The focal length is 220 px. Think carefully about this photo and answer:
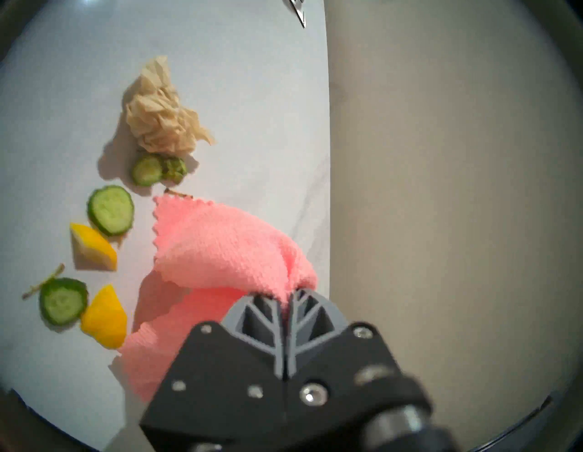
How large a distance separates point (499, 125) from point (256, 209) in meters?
0.881

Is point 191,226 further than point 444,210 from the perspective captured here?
No

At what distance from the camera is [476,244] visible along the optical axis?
0.678 meters

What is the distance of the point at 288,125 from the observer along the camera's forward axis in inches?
15.19

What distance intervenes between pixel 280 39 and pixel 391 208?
64.2 cm

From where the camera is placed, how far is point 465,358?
2.336 ft

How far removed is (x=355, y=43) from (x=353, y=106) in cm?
26.6

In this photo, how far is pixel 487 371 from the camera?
2.211 feet

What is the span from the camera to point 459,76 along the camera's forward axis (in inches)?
25.15

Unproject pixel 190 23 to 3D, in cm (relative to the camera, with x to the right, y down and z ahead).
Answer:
(-8.8, -18.0, 16.6)

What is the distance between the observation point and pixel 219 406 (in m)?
0.045

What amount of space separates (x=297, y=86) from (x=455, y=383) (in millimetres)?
1187

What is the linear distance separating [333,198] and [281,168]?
0.535 metres

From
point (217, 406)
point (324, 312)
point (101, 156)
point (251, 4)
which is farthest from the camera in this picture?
point (251, 4)

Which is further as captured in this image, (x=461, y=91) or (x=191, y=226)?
(x=461, y=91)

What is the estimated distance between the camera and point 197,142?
7.52 inches

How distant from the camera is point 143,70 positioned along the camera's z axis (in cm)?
12.4

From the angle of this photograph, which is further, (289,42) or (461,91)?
(461,91)

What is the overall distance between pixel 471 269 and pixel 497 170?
35.0cm

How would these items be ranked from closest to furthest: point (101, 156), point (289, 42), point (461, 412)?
point (101, 156) → point (289, 42) → point (461, 412)

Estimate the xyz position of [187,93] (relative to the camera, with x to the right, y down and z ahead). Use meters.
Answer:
(-0.086, -0.110, 0.175)

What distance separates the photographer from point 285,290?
0.103m

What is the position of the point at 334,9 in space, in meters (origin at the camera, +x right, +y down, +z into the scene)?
(0.196, -0.893, 0.777)
